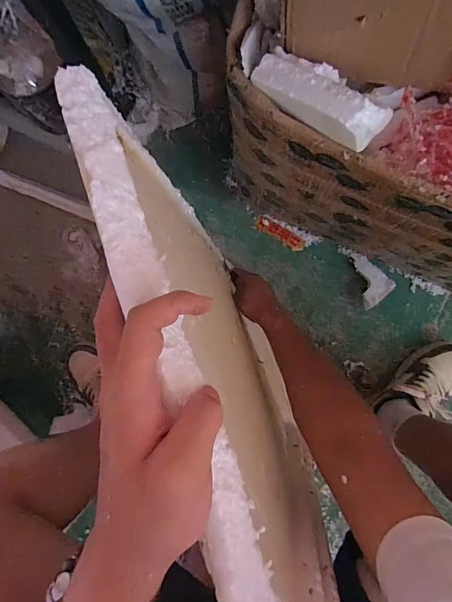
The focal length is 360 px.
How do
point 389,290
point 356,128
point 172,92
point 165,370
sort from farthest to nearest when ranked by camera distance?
point 172,92 > point 389,290 > point 356,128 > point 165,370

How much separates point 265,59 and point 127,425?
1.349 feet

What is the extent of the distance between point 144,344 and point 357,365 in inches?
25.84

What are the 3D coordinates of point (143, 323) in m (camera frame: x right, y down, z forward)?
(-0.046, 0.012, 0.201)

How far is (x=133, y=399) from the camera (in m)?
0.192

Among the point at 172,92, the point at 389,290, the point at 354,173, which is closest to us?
the point at 354,173

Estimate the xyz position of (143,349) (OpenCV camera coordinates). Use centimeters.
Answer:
(-4.5, 2.6, 19.8)

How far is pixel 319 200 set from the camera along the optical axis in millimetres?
564

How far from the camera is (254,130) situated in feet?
1.627

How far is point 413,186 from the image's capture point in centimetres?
40.1

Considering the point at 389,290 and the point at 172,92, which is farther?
the point at 172,92

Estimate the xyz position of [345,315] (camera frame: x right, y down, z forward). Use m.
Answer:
(0.259, 0.031, 0.779)

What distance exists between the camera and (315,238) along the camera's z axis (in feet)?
2.606

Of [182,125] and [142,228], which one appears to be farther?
[182,125]

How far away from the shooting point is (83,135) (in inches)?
9.33

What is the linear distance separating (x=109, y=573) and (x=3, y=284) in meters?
0.863

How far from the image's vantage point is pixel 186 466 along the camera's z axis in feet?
0.591

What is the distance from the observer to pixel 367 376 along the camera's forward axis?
0.753m

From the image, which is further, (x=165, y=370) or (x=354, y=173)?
(x=354, y=173)

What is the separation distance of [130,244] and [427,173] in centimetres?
34.5

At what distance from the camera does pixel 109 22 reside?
2.238ft

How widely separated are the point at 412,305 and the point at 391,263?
10.1 centimetres

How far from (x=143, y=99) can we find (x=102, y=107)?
633mm
